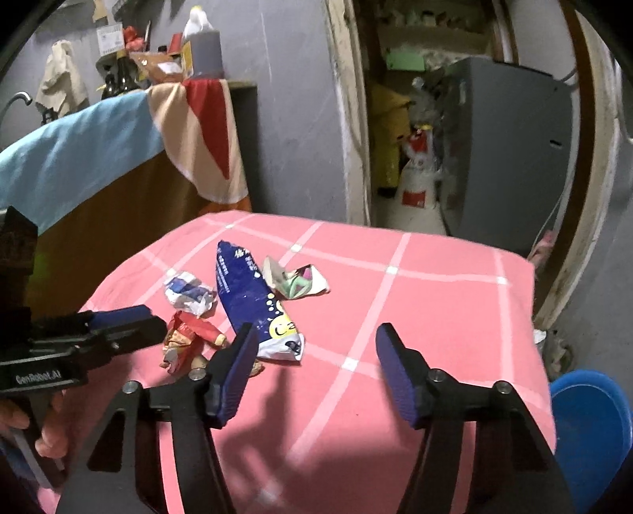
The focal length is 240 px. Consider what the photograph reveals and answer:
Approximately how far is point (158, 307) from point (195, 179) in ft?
0.920

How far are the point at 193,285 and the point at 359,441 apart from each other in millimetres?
186

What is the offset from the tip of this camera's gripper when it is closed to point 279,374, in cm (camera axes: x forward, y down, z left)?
(2.1, 3.8, 2.4)

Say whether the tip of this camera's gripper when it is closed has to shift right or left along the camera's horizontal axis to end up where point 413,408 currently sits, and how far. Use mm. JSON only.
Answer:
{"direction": "right", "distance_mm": 31}

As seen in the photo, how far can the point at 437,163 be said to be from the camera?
1220mm

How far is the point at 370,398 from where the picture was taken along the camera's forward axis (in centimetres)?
12.7

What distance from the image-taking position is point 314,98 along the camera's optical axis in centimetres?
47.0

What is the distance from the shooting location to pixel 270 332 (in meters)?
0.172

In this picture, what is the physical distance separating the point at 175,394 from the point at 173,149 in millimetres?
410

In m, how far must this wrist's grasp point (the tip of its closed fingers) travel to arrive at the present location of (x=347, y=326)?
0.056

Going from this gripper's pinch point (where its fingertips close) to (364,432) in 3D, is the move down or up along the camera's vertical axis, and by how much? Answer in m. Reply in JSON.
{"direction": "down", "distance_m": 0.057}

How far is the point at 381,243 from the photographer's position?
25.6 cm

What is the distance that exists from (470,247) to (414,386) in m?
0.208

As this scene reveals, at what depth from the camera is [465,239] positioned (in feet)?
2.889

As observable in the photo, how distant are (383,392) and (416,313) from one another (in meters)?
0.071

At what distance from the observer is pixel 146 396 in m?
0.063

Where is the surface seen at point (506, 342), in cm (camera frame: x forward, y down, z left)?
(11.9, 5.4, -13.0)

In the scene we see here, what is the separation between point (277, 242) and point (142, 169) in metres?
0.258

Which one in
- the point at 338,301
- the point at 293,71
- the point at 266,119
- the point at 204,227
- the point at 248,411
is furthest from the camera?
the point at 266,119

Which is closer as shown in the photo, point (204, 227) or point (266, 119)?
point (204, 227)

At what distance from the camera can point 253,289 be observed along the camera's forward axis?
0.199m

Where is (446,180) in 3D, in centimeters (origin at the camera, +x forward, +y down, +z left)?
(111.7, -44.7, -71.0)

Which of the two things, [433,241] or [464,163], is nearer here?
[433,241]

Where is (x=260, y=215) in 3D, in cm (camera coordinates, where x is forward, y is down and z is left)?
(33.8, -6.8, 7.7)

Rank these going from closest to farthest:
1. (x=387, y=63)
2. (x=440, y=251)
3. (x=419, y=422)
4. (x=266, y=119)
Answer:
1. (x=419, y=422)
2. (x=440, y=251)
3. (x=266, y=119)
4. (x=387, y=63)

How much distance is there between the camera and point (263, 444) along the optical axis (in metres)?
0.108

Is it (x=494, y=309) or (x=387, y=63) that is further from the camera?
(x=387, y=63)
